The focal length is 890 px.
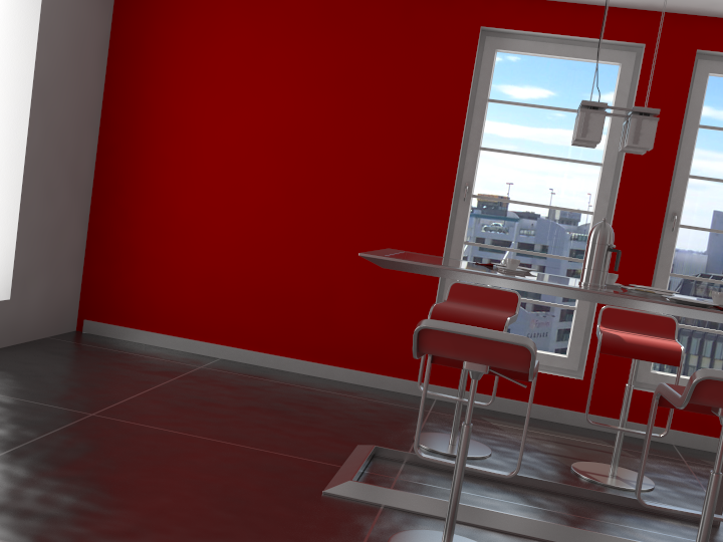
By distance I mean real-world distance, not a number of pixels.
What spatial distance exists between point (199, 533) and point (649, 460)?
303cm

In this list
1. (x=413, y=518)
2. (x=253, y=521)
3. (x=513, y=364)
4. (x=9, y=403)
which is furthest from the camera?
(x=9, y=403)

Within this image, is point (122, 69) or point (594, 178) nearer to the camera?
point (594, 178)

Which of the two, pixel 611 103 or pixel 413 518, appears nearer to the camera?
pixel 413 518

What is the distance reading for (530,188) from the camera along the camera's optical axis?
5.82m

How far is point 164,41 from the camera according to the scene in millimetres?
6075

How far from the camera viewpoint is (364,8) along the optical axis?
583 centimetres

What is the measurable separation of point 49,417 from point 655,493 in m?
2.96

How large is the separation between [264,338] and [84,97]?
2007 mm

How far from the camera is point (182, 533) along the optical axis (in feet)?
9.78

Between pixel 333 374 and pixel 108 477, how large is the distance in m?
2.67

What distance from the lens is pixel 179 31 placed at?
605cm

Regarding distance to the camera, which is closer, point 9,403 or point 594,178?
point 9,403

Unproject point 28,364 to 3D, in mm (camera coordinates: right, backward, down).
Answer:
(-1918, -5047, 540)

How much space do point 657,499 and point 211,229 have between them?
10.9ft

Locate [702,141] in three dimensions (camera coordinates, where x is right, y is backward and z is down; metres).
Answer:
(2.11, -5.62, -0.80)

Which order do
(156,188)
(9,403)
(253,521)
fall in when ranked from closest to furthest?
1. (253,521)
2. (9,403)
3. (156,188)

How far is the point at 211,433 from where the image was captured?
4.25 metres

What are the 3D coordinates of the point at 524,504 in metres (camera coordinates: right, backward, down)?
(0.72, -3.91, 1.03)

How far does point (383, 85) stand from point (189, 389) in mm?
2326

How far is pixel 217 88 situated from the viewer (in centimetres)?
603

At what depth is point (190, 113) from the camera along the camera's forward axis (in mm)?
6067

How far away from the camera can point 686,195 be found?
565 centimetres
